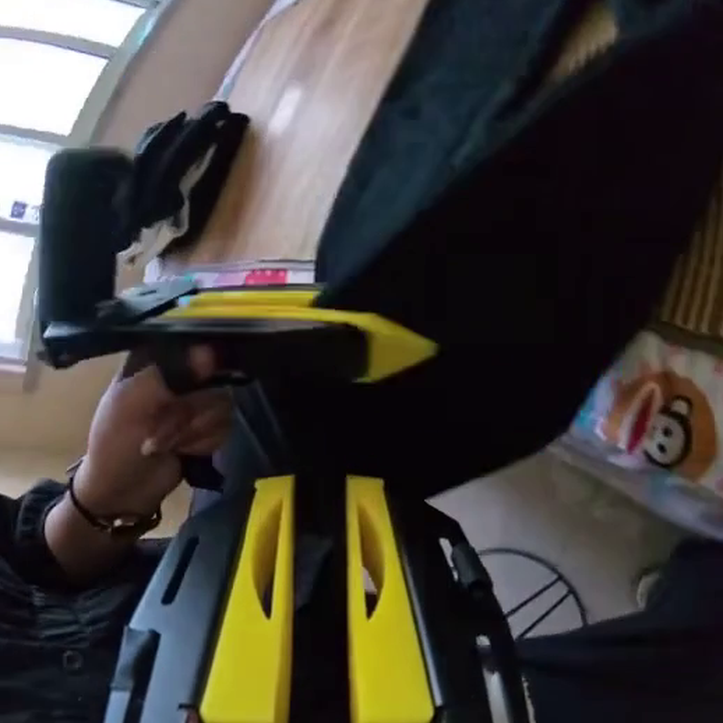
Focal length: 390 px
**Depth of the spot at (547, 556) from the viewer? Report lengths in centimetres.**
Around 66.9 centimetres

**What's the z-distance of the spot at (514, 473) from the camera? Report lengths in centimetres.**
Around 77.1 centimetres

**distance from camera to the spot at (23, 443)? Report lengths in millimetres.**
Around 1092 millimetres

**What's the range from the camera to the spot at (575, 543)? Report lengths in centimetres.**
Around 64.2 centimetres

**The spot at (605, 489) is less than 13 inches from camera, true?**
No

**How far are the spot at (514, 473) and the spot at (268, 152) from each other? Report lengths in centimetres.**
Around 75.1 centimetres

